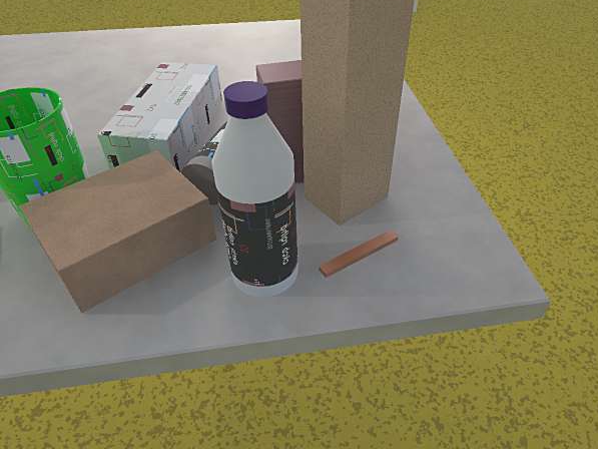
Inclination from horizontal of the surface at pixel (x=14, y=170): 88°
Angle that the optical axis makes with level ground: 44°
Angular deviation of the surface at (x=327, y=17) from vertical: 0°
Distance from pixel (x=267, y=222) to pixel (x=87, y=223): 17 centimetres
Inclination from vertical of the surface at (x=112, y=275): 0°
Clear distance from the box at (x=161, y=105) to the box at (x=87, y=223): 2 centimetres
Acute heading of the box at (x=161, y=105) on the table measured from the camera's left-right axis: 81°
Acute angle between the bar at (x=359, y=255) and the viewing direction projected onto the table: 59°
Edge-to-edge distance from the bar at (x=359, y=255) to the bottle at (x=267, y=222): 2 centimetres
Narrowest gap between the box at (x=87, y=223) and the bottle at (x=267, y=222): 4 centimetres
